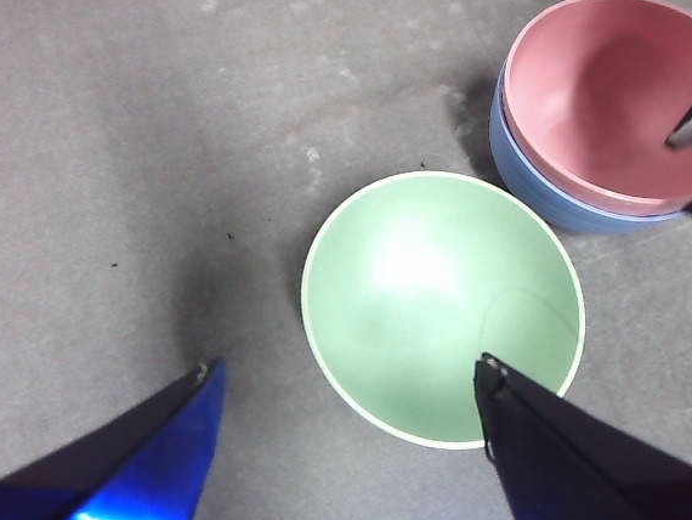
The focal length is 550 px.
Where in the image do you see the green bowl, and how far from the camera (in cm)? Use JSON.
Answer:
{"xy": [440, 304], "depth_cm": 35.7}

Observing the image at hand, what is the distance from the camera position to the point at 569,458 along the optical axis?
0.074 meters

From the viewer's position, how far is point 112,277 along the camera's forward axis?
358 mm

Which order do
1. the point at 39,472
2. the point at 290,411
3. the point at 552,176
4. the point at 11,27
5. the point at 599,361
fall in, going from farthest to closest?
1. the point at 11,27
2. the point at 599,361
3. the point at 290,411
4. the point at 552,176
5. the point at 39,472

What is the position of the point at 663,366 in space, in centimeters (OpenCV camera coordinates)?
(20.8, 7.0, 36.1)

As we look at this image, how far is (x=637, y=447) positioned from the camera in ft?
0.242

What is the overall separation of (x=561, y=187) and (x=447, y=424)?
14.7 cm

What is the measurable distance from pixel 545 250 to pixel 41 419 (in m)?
0.306

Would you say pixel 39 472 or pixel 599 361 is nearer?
pixel 39 472

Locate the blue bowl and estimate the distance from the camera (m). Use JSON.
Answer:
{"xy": [537, 188], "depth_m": 0.327}

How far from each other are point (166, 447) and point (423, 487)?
4.0 cm

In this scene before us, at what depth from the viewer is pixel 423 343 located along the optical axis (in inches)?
13.66

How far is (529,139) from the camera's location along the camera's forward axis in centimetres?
31.1

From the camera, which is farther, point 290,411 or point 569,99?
point 569,99

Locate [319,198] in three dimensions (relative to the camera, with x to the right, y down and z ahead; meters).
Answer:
(-0.018, -0.043, 0.390)

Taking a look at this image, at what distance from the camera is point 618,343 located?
36.4cm

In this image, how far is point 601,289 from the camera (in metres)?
0.378

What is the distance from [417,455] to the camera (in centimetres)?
8.5

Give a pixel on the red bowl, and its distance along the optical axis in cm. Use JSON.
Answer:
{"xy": [610, 91], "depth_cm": 39.4}

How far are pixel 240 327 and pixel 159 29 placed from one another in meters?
0.249
